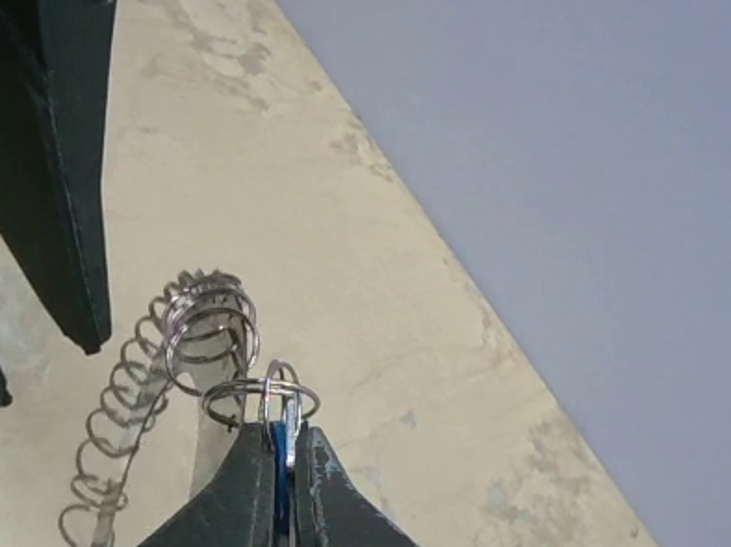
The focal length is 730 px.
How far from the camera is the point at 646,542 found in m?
0.739

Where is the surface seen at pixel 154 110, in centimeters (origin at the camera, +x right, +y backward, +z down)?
(-18.2, -63.3, -14.1)

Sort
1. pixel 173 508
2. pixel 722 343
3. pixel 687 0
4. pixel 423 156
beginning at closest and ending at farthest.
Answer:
1. pixel 173 508
2. pixel 687 0
3. pixel 722 343
4. pixel 423 156

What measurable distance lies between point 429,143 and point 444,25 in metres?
0.110

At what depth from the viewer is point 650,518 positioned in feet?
2.447

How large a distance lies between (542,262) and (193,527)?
2.167 ft

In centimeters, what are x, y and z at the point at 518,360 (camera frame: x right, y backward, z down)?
(15.3, -75.2, 8.9)

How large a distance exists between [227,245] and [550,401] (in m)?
0.367

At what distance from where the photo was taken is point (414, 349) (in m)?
0.678

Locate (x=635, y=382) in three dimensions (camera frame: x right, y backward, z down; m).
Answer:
(0.252, -0.704, 0.104)

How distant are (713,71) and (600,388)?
30.1cm

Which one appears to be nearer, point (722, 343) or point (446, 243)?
point (722, 343)

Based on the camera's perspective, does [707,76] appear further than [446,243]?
No

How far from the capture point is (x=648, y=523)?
29.49 inches

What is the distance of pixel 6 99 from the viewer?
12.0 centimetres

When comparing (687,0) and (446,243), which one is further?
(446,243)

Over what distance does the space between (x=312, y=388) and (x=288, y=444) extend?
47.4 centimetres

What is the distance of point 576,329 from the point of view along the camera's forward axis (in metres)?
0.721

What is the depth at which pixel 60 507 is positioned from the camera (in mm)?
440

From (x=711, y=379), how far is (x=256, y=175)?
44.0 centimetres

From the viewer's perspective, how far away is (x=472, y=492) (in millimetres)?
640

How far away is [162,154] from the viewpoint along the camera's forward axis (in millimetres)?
614

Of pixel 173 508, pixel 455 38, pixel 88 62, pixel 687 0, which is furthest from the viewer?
pixel 455 38
